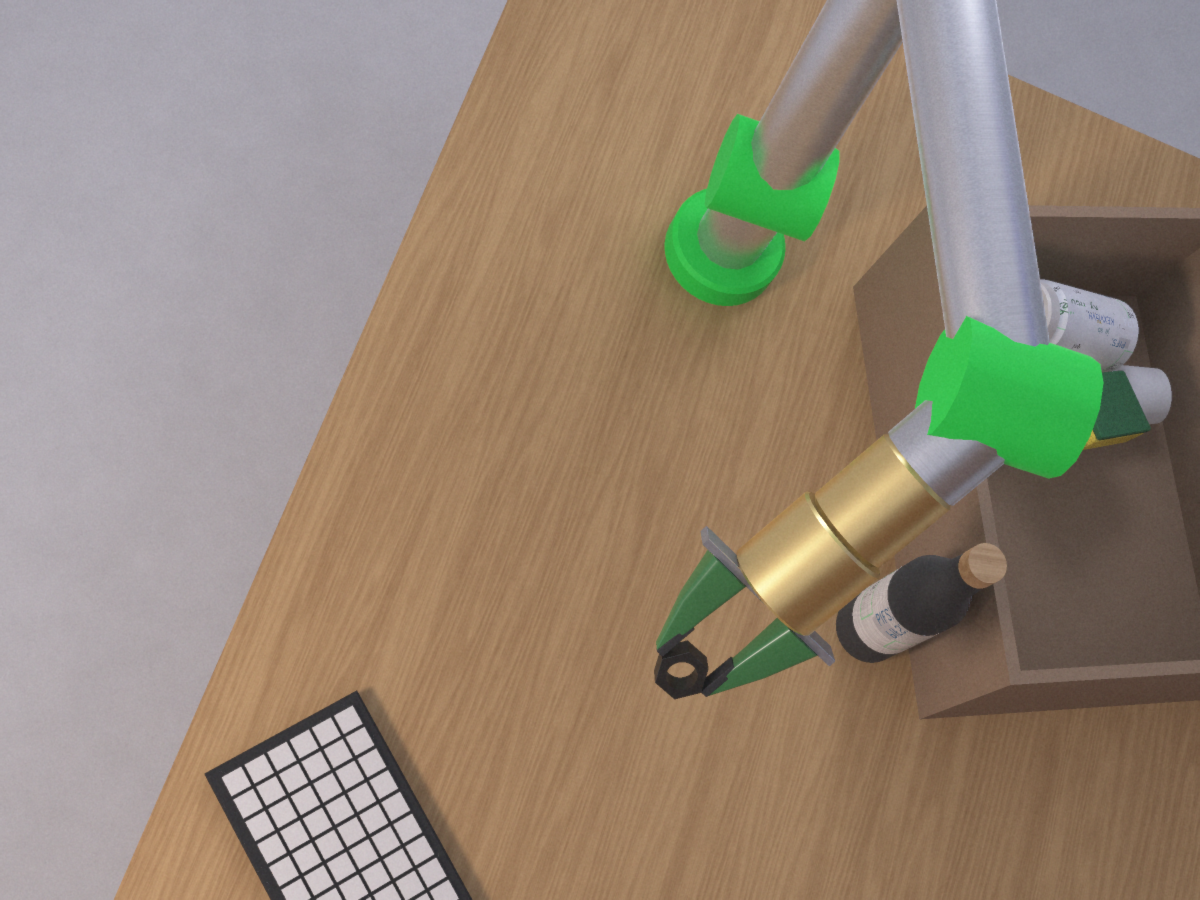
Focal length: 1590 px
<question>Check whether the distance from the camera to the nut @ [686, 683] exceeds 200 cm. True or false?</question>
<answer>False</answer>
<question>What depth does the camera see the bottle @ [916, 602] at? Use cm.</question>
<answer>122 cm</answer>
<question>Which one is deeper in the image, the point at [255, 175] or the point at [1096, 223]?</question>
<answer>The point at [255, 175]</answer>
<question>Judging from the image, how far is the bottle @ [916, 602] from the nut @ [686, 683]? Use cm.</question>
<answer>24 cm</answer>
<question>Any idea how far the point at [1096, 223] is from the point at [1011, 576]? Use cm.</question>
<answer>32 cm</answer>
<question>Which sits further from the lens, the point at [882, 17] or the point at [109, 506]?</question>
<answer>The point at [109, 506]</answer>
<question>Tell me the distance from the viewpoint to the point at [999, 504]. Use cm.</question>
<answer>143 cm</answer>
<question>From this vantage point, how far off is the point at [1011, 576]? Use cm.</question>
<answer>141 cm</answer>
